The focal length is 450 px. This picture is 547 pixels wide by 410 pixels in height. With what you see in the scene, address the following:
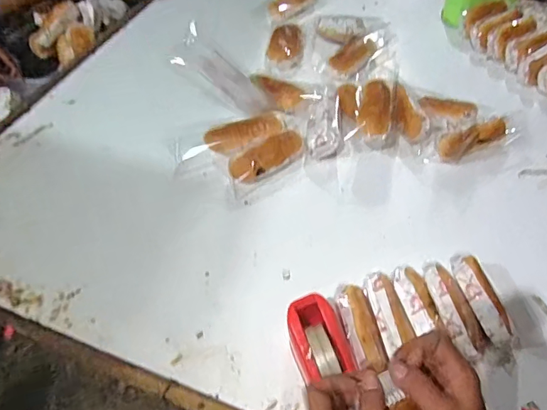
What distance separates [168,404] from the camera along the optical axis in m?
0.687

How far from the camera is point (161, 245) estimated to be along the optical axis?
2.795 ft

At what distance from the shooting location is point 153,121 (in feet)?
3.262

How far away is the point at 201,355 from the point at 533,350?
507 mm

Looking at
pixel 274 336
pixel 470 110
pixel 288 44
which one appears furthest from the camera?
pixel 288 44

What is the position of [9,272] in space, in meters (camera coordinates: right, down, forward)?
(-0.433, 0.111, 0.863)

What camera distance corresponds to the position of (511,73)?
3.113 feet

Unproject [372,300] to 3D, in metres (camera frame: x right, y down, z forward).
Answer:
(0.148, 0.142, 0.660)

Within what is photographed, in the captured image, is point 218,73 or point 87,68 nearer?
point 218,73

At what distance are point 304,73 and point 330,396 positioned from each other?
791 millimetres

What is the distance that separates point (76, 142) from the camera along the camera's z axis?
997 millimetres

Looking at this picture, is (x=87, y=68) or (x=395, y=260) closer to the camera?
(x=395, y=260)

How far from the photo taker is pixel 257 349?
2.363 ft

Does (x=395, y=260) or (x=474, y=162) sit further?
(x=474, y=162)

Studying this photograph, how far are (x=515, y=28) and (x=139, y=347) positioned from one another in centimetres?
100.9

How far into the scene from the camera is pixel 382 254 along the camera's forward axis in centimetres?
76.1

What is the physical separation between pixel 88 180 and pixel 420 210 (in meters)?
0.632

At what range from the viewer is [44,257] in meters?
0.868

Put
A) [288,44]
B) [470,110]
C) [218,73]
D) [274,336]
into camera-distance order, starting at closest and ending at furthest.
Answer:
1. [274,336]
2. [470,110]
3. [218,73]
4. [288,44]

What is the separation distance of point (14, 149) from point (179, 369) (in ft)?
1.967

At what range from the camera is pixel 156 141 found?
96.3 centimetres

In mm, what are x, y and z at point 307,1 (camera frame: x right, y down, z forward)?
(94, -543, 1186)

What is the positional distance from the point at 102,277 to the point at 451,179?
0.646 meters
